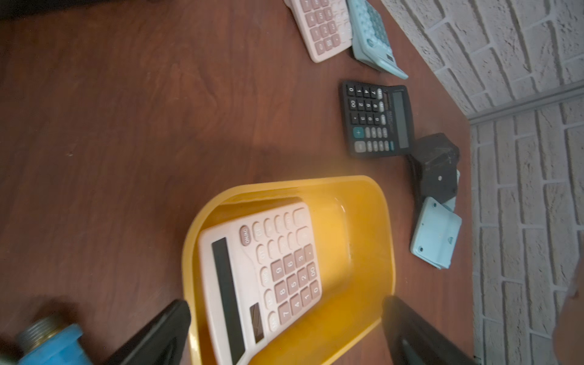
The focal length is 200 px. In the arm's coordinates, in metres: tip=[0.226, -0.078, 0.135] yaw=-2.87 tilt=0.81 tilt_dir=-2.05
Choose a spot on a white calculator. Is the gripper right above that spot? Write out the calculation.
White calculator: pixel (262, 286)
Where the gripper would land: (223, 262)
Offset right in the picture ≈ 0.041 m
Offset up in the picture ≈ -0.029 m
Picture right, in the arm's axes = (cos(yaw), sin(yaw)) = (cos(-2.87), sin(-2.87)) = (-0.963, -0.268)
Picture up, in the arm's axes = (-sin(yaw), cos(yaw)) = (0.268, -0.963)
Move = offset right × picture right + offset up × picture up = 0.041 × (-0.963, -0.268) + (-0.029) × (0.268, -0.963) = (-0.047, 0.017) m
New position = tip + move = (0.226, -0.078) + (-0.047, 0.017) = (0.179, -0.061) m
Length of the move = √((-0.047)² + 0.017²) = 0.050 m
Lined up (within 0.02 m)? 0.050 ≥ 0.02, so no
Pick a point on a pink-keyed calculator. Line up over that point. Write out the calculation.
Pink-keyed calculator: pixel (321, 17)
Where the gripper would land: (223, 262)
Offset right in the picture ≈ 0.138 m
Offset up in the picture ≈ 0.294 m
Picture right, in the arm's axes = (cos(yaw), sin(yaw)) = (cos(-2.87), sin(-2.87)) = (-0.963, -0.268)
Picture up, in the arm's axes = (-sin(yaw), cos(yaw)) = (0.268, -0.963)
Move = offset right × picture right + offset up × picture up = 0.138 × (-0.963, -0.268) + 0.294 × (0.268, -0.963) = (-0.054, -0.320) m
New position = tip + move = (0.226, -0.078) + (-0.054, -0.320) = (0.172, -0.398) m
Length of the move = √((-0.054)² + (-0.320)²) = 0.325 m
Lined up before moving (within 0.02 m)? 0.325 ≥ 0.02, so no
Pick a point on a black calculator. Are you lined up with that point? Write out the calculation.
Black calculator: pixel (378, 122)
Where the gripper would land: (223, 262)
Offset right in the picture ≈ 0.264 m
Offset up in the picture ≈ 0.177 m
Picture right, in the arm's axes = (cos(yaw), sin(yaw)) = (cos(-2.87), sin(-2.87)) = (-0.963, -0.268)
Picture up, in the arm's axes = (-sin(yaw), cos(yaw)) = (0.268, -0.963)
Move = offset right × picture right + offset up × picture up = 0.264 × (-0.963, -0.268) + 0.177 × (0.268, -0.963) = (-0.207, -0.241) m
New position = tip + move = (0.226, -0.078) + (-0.207, -0.241) = (0.019, -0.319) m
Length of the move = √((-0.207)² + (-0.241)²) = 0.318 m
Lined up (within 0.02 m)? 0.318 ≥ 0.02, so no
